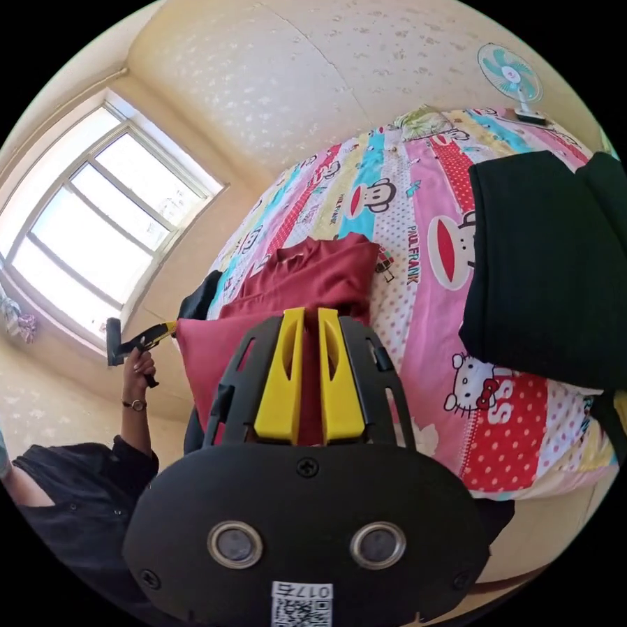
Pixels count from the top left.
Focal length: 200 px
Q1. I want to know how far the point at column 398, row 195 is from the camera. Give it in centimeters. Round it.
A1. Roughly 58 cm.

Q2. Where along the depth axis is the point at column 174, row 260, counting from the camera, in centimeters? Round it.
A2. Roughly 149 cm.

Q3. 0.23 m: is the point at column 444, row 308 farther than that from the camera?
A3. Yes.

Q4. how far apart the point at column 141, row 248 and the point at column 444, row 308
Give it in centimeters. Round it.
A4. Roughly 226 cm.

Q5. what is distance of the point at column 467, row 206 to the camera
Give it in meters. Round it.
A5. Roughly 0.38 m.

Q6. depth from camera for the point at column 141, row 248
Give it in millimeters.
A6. Roughly 1392 mm.

